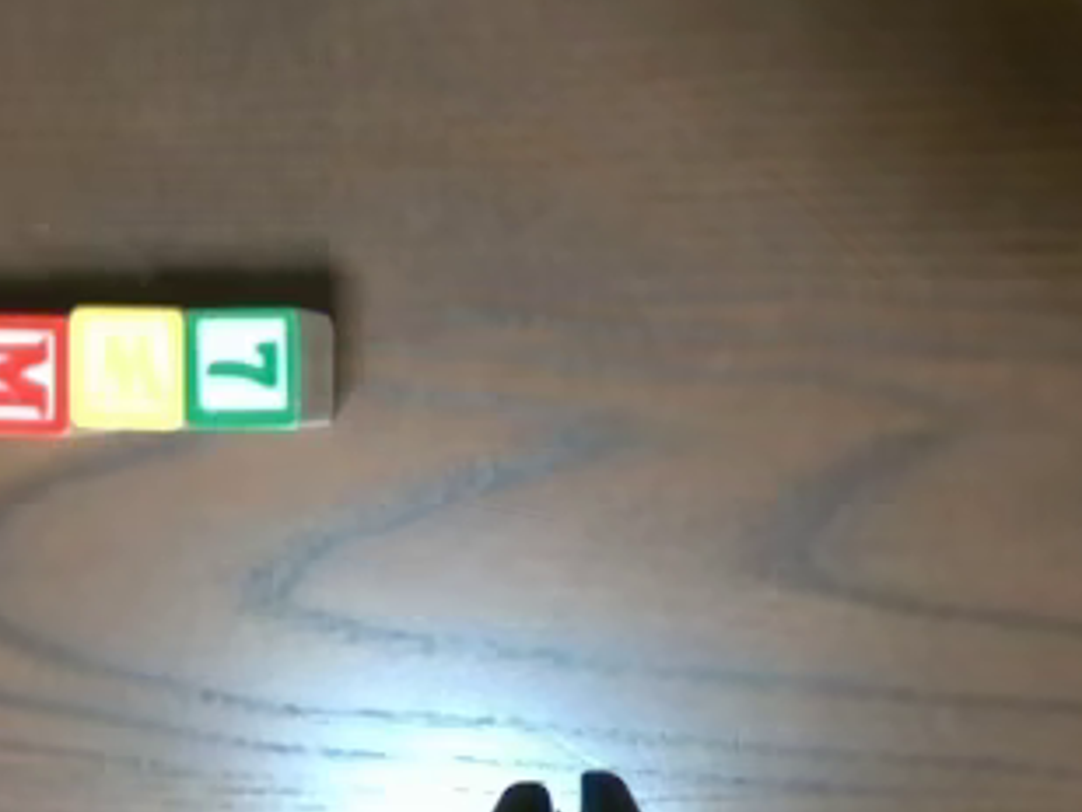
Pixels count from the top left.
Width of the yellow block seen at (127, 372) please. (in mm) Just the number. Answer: 30
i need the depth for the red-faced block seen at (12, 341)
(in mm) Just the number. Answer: 289
